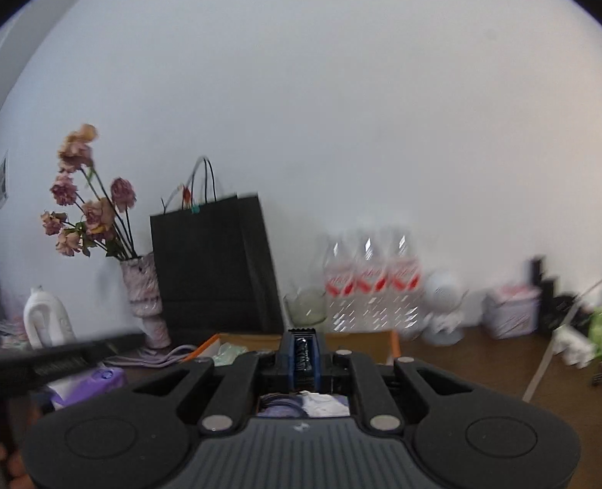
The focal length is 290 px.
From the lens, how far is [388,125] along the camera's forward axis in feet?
1.669

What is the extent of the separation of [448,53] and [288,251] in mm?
562

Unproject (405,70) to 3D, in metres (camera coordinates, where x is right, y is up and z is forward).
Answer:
(0.210, 0.362, 0.477)

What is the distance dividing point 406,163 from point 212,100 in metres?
0.466

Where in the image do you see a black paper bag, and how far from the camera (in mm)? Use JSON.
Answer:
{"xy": [213, 264], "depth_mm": 538}

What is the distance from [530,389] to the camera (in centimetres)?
26.7

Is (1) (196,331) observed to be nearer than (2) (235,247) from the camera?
No

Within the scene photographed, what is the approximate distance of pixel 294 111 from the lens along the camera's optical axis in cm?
55.7

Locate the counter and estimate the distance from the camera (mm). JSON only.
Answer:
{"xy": [474, 364], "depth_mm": 377}

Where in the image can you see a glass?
(306, 308)

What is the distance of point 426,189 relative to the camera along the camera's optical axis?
507 millimetres

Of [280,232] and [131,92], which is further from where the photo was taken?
[131,92]

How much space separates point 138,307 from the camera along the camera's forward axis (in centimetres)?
61.0

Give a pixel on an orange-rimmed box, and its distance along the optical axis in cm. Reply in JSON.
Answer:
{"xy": [394, 342], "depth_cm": 37.9}

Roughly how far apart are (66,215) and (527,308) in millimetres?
1112

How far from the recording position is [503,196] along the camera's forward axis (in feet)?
1.508

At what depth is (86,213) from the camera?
1.615 ft

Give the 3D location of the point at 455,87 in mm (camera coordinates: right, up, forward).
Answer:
(307, 327, 453)

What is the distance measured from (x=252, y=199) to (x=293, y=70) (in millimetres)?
303

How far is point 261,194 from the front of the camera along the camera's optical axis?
606 millimetres

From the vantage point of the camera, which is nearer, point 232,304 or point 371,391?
point 371,391
